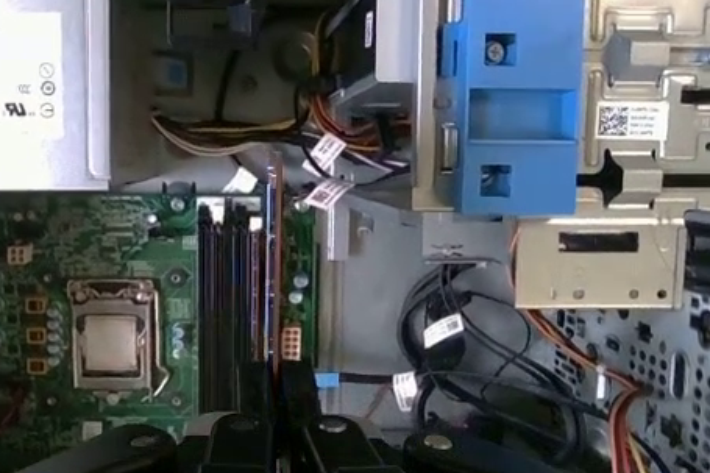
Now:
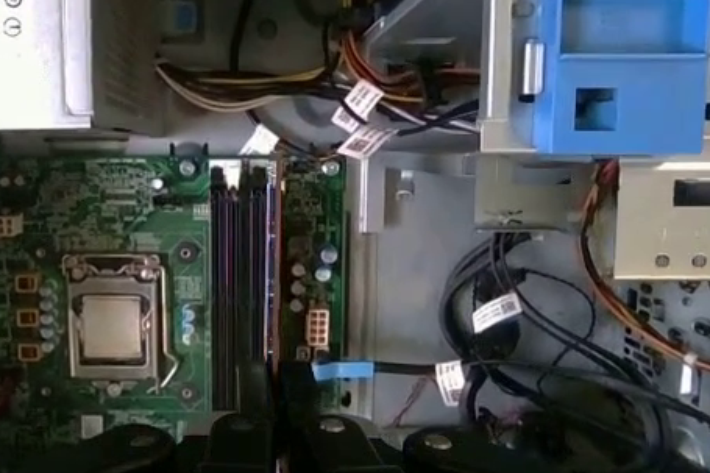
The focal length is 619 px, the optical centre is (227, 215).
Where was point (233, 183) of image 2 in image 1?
[218, 218]
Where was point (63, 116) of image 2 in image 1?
[86, 180]
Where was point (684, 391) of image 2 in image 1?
[599, 396]
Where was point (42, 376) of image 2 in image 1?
[48, 388]
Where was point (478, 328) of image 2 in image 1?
[428, 344]
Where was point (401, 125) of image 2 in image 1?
[361, 172]
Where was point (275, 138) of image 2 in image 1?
[254, 178]
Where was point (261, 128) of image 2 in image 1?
[242, 170]
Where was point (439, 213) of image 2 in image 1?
[396, 243]
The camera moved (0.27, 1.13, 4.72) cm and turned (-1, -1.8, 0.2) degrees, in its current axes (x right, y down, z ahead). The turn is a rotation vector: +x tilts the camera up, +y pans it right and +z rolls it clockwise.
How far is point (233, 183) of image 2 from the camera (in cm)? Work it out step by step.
Match in image 1: (218, 218)
Lens distortion: small
Without the rotation = (218, 218) rotated by (1, 1.8, -0.2) degrees = (237, 207)
Shift in y = 207 − 183 = 24 px
Pixels from centre = 207 − 215 = -8 px
Depth = (focal length × move down − pixels from centre × move ahead) / shift = (619 × 1.13 − (-8) × 4.72) / 24 = (699.47 − (-37.76)) / 24 = 737.23 / 24 = 30.7 cm
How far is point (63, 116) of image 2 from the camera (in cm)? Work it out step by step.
Match in image 1: (86, 180)
Lens distortion: small
Without the rotation = (86, 180) rotated by (1, 1.8, -0.2) degrees = (106, 170)
Shift in y = 170 − 116 = 54 px
Pixels from centre = 170 − 215 = -45 px
Depth = (focal length × move down − pixels from centre × move ahead) / shift = (619 × 1.13 − (-45) × 4.72) / 54 = (699.47 − (-212.4)) / 54 = 911.87 / 54 = 16.9 cm
